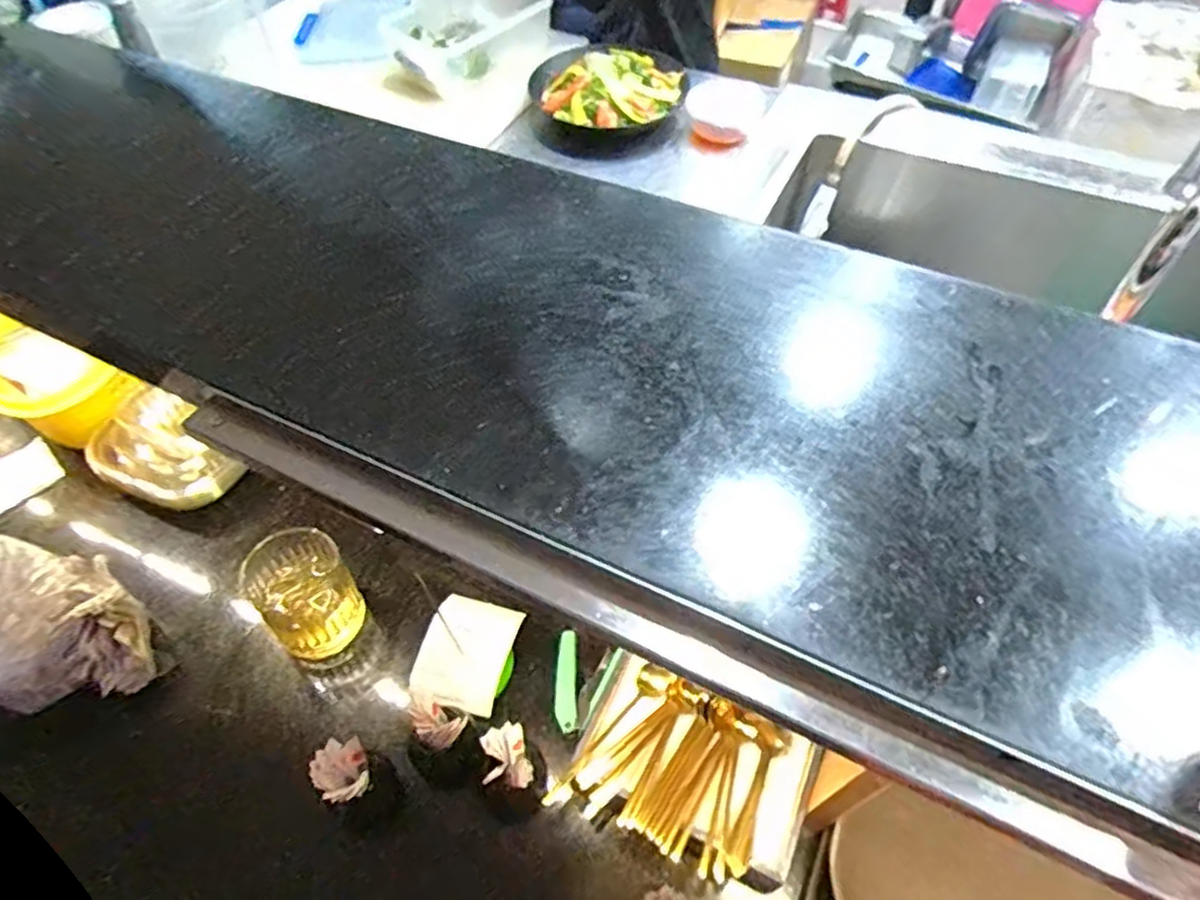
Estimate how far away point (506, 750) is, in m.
0.542
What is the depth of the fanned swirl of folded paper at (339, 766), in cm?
54.9
